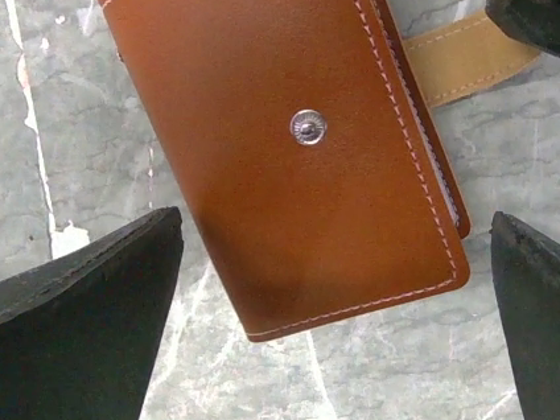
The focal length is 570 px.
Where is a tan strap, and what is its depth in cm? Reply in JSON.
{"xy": [466, 57], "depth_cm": 16.6}
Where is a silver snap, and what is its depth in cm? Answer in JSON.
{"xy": [307, 126], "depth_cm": 14.1}
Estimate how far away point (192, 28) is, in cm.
14.1
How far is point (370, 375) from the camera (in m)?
0.191
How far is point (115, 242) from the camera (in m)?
0.115
